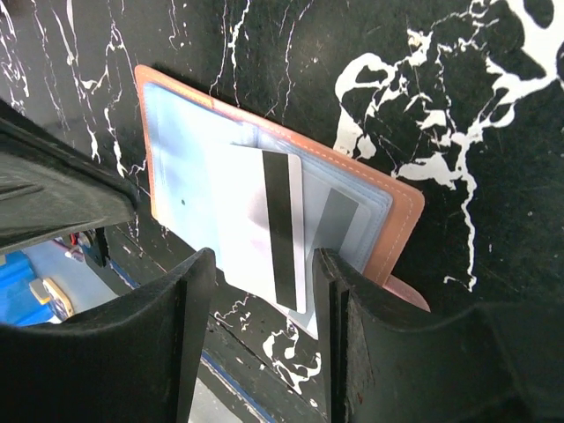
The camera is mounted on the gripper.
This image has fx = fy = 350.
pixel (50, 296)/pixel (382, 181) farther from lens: Pixel (50, 296)
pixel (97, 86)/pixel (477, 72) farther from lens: Pixel (97, 86)
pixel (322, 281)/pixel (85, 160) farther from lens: Pixel (85, 160)
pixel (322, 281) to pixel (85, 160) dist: 11.1 centimeters
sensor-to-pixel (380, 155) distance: 12.4 centimeters
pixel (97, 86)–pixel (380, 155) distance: 19.6 centimeters
